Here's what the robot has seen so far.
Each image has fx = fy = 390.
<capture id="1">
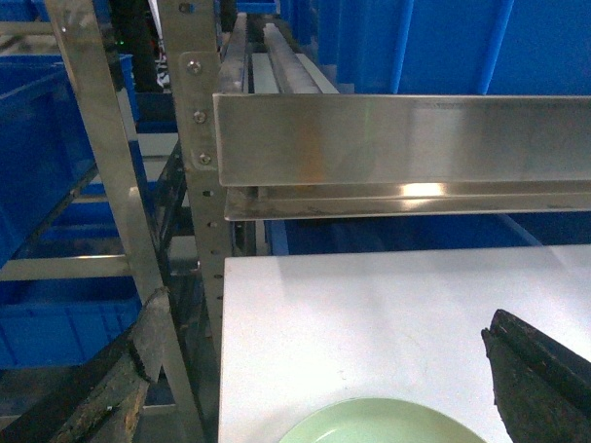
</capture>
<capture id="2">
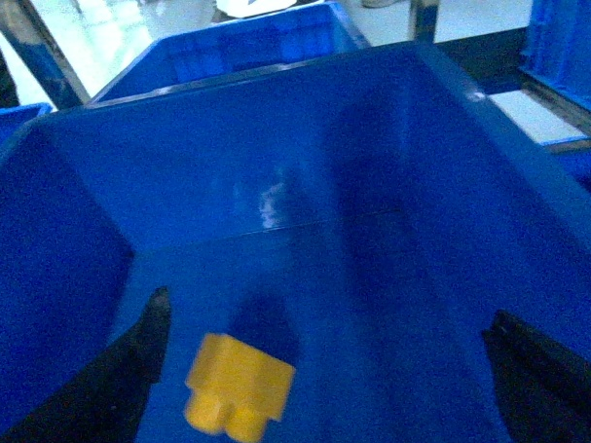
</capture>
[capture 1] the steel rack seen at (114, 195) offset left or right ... 19.5 cm to the left
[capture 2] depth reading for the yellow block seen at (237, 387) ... 24.2 cm
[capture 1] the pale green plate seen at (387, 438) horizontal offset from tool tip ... 6.0 cm to the right
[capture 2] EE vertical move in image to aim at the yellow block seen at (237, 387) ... down
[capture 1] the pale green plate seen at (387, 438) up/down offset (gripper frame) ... 18.5 cm down
